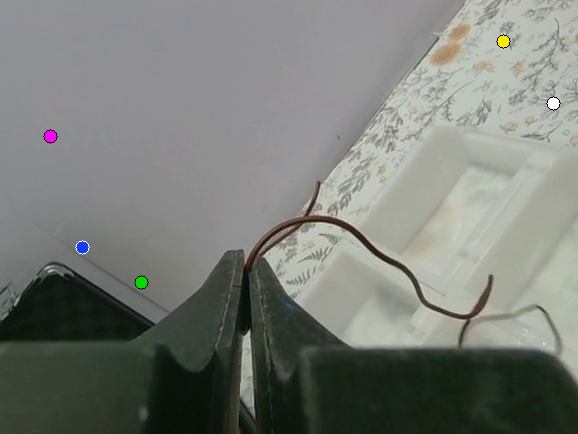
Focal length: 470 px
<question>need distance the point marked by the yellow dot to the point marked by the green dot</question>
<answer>Going straight from the point marked by the yellow dot to the point marked by the green dot covers 53.9 cm.</answer>
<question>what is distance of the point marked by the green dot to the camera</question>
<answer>The camera is separated from the point marked by the green dot by 56.6 cm.</answer>
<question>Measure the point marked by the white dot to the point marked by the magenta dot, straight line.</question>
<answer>In the real scene, the point marked by the white dot and the point marked by the magenta dot are separated by 52.1 cm, point to point.</answer>
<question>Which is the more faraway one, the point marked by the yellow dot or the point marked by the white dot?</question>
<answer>Between the point marked by the yellow dot and the point marked by the white dot, the more distant from the lens is the point marked by the yellow dot.</answer>
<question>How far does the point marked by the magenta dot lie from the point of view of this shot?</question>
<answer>The point marked by the magenta dot appears at a camera distance of 45.7 cm.</answer>
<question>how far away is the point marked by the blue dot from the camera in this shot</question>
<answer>The depth of the point marked by the blue dot is 51.2 cm.</answer>
